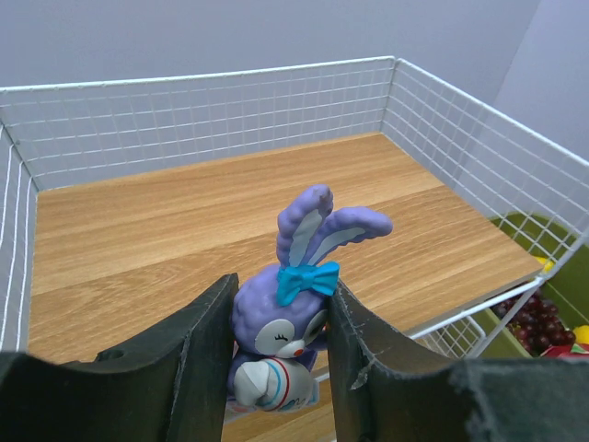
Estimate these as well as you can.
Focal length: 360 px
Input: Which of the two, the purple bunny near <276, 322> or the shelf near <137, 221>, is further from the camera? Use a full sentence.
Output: From the camera's viewpoint, the farther of the purple bunny near <276, 322> and the shelf near <137, 221> is the shelf.
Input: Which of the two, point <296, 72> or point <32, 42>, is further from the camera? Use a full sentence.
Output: From the camera's viewpoint, the farther of point <296, 72> and point <32, 42> is point <32, 42>.
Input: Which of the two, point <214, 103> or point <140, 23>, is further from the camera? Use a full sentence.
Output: From the camera's viewpoint, the farther of point <214, 103> and point <140, 23> is point <140, 23>.
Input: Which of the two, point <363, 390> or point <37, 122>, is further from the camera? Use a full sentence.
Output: From the camera's viewpoint, the farther of point <363, 390> and point <37, 122> is point <37, 122>.
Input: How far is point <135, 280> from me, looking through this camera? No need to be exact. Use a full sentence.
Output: From the viewpoint of this photo, point <135, 280> is 20 centimetres away.
